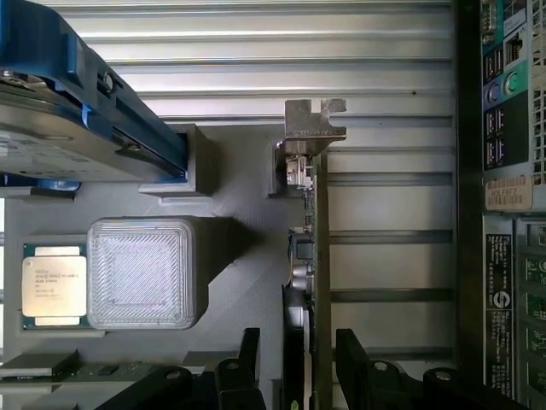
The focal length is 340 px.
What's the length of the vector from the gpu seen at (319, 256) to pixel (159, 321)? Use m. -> 0.081 meters or so.
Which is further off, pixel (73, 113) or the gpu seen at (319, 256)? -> The gpu seen at (319, 256).
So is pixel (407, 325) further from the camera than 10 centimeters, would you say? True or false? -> True
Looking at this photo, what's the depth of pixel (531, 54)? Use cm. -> Approximately 17.0 centimeters.
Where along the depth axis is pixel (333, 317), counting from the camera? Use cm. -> About 22.5 centimeters.
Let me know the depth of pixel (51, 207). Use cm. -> About 22.2 centimeters from the camera.
